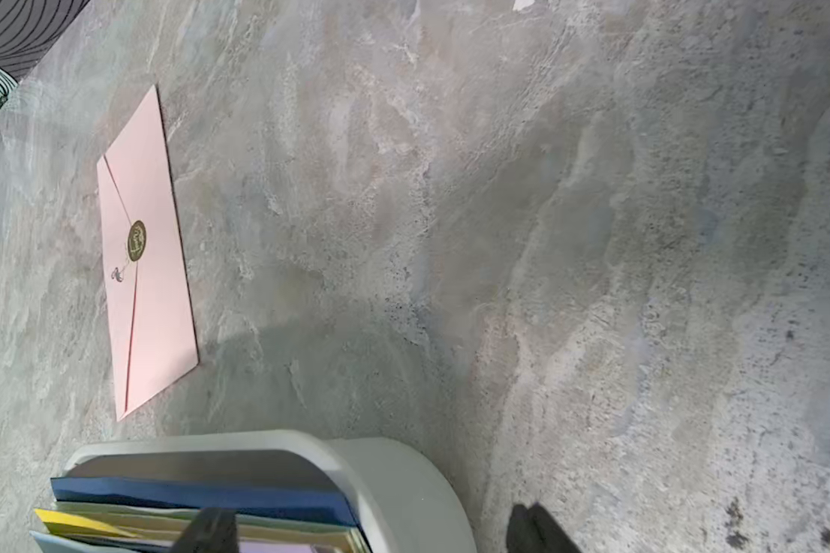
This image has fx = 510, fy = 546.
Query: As the wrist camera sees it, which direction, left or right, brings the gripper toward contact with the round gold-green seal seen at (134, 232)?
Result: Left.
Query: Is the pink envelope seen at (149, 307) closer to the image's right edge than to its left edge?
Result: No.
